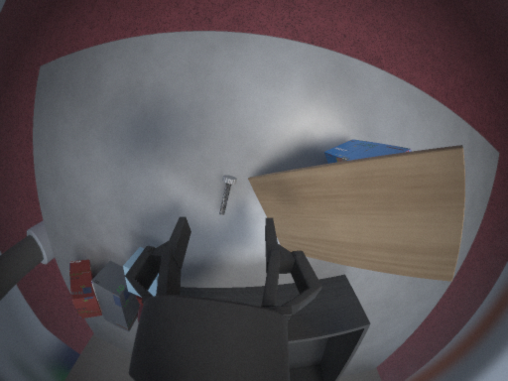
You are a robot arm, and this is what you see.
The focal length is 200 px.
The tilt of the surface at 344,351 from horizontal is 90°.
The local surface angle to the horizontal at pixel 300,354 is 0°.
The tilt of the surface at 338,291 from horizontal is 90°.
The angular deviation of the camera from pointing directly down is 17°.
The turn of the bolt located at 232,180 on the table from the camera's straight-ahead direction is 11°.
